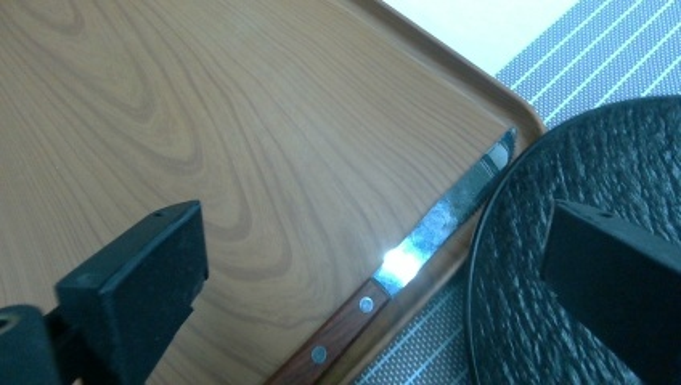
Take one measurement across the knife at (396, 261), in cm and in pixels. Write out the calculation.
Physical size ≈ 1.6 cm
Opposite edges: (386, 251), (413, 277)
Size in the image = √((413 − 386)² + (277 − 251)²) = 37 px
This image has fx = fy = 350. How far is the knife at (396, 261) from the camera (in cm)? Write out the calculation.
Depth = focal length × physical size ÷ size in the image = 350 × 1.6 ÷ 37 = 15.1 cm
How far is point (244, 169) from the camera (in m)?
0.181
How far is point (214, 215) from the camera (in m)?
0.173
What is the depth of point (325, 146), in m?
0.184
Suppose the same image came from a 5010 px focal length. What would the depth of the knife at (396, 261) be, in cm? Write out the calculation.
Depth = focal length × physical size ÷ size in the image = 5010 × 1.6 ÷ 37 = 216.6 cm
